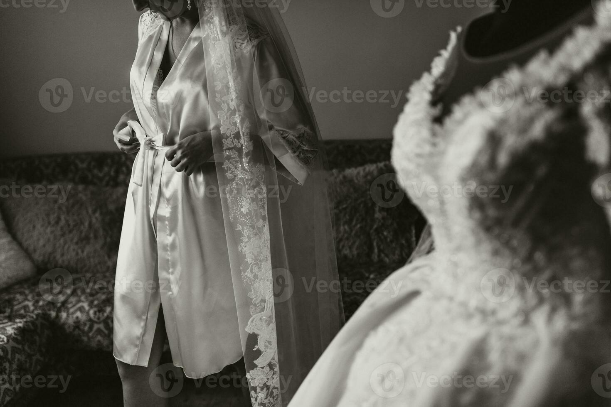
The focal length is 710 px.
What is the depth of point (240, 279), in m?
1.78
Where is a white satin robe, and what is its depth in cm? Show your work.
Location: (179, 219)
Opposite edges: (176, 365), (198, 26)
Span in the image = √((198 - 176)² + (365 - 26)²) = 340 px
Real span ≈ 87.0 cm
Depth = focal length × real span / span in the image = 710 × 87.0 / 340 = 181.7 cm
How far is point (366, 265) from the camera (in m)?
2.65
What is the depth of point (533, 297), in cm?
113.1
